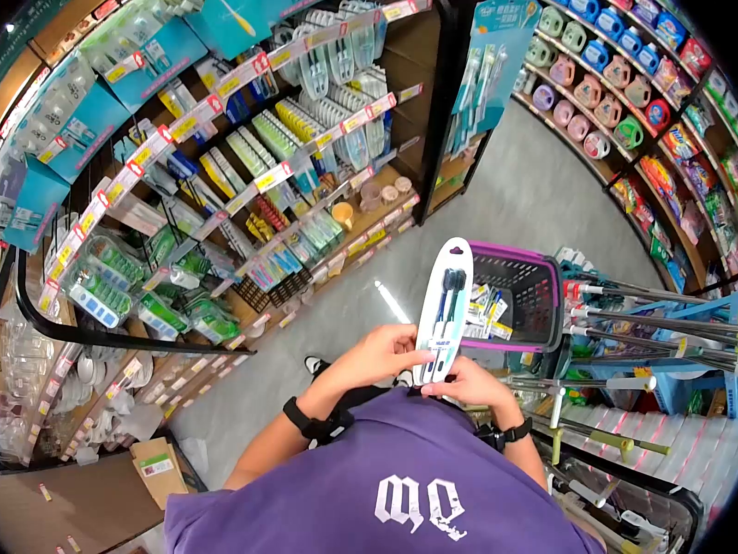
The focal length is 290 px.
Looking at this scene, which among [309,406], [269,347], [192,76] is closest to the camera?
[309,406]

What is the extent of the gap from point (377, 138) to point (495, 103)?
542 millimetres

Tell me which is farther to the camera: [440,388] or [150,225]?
[150,225]

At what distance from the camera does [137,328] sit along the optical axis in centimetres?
68.9

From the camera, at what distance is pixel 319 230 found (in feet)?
3.913

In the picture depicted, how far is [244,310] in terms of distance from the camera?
4.023 ft

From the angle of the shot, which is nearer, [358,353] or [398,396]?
[358,353]

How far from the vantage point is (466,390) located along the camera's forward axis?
0.397m

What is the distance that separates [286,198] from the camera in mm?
848

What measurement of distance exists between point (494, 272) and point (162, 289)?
4.823ft

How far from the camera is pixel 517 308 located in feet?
4.751

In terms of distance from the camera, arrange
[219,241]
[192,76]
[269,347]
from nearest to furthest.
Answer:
1. [192,76]
2. [219,241]
3. [269,347]

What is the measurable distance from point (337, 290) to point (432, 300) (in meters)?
1.224

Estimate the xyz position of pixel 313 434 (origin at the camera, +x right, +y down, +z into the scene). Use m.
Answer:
(-0.082, 0.241, 0.383)

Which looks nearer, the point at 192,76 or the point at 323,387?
the point at 323,387

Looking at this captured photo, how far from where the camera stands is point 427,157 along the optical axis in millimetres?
1083

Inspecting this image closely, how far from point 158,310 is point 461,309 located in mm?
852

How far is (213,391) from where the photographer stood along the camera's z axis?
4.777 ft

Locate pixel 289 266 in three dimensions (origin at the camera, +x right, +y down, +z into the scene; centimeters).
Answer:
(-34.9, -4.9, 122.6)

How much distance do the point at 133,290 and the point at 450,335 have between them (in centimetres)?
85.3

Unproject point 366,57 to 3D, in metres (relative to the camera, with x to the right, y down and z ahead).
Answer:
(0.005, -0.655, 0.661)

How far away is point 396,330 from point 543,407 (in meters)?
1.426

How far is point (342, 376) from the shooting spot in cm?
37.0
